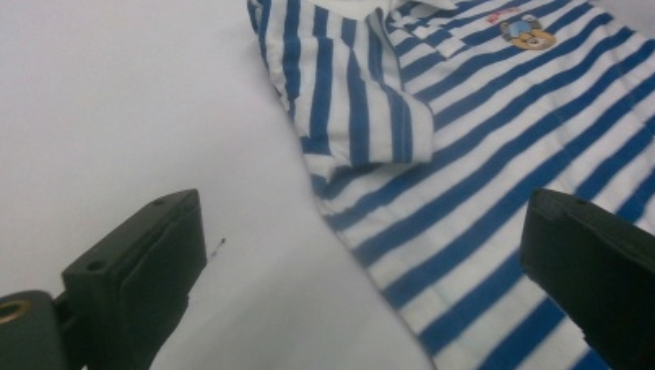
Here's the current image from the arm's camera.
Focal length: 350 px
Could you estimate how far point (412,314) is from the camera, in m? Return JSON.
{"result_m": 0.128}

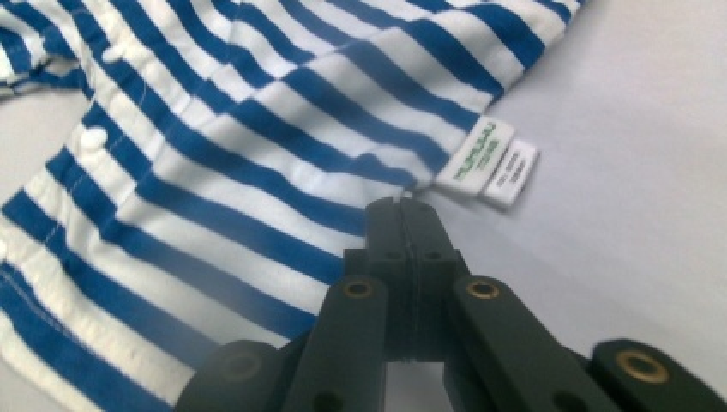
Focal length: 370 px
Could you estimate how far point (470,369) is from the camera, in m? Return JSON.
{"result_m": 0.066}

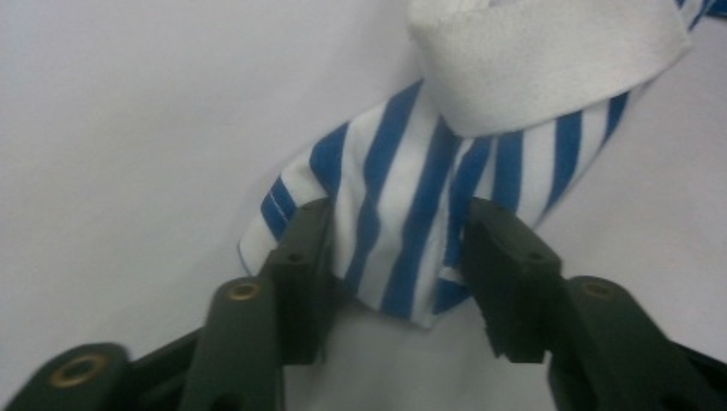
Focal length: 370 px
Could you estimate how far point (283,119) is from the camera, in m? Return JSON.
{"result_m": 0.129}

